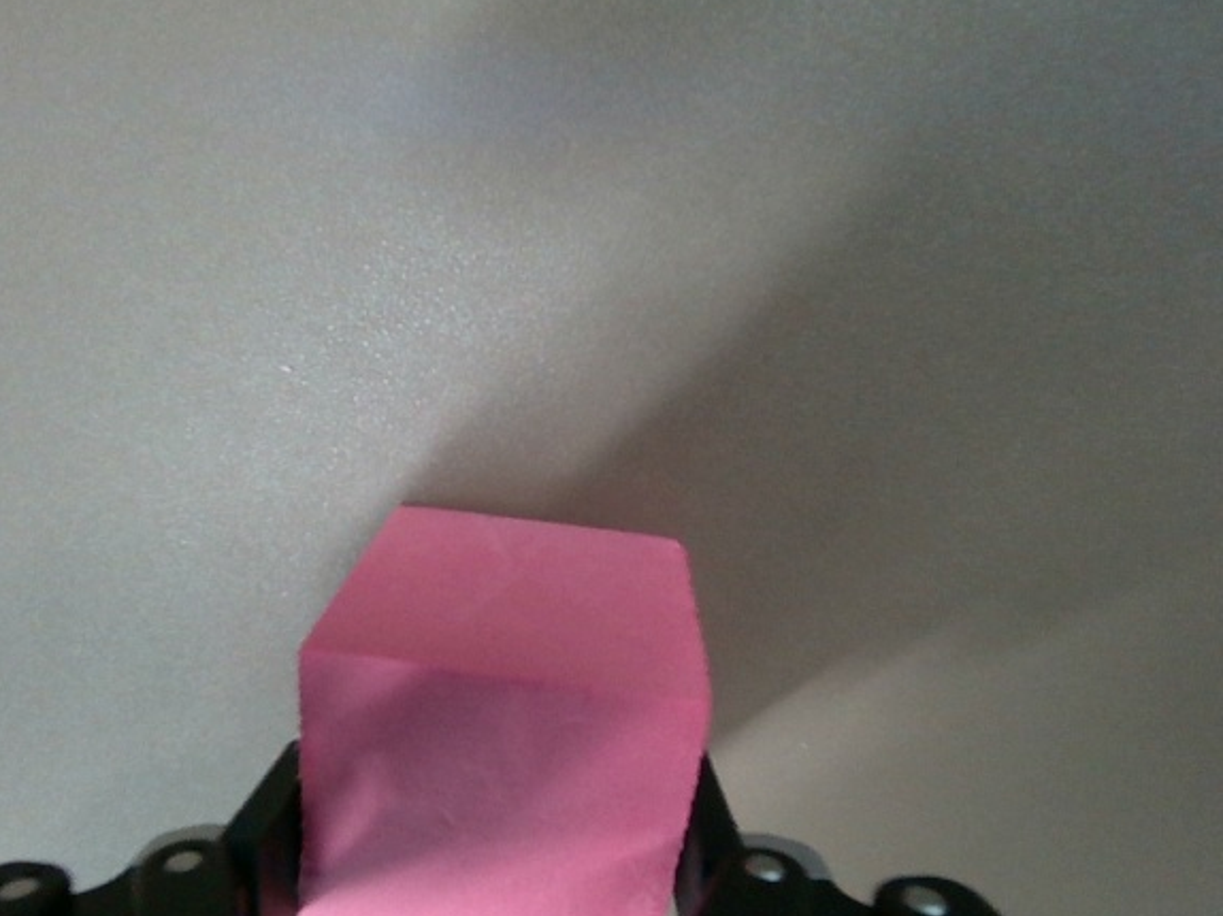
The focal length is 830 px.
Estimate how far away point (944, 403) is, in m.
0.154
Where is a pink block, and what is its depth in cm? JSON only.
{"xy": [506, 693], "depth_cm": 11.7}
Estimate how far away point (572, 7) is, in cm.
13.8
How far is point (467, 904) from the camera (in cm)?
13.1
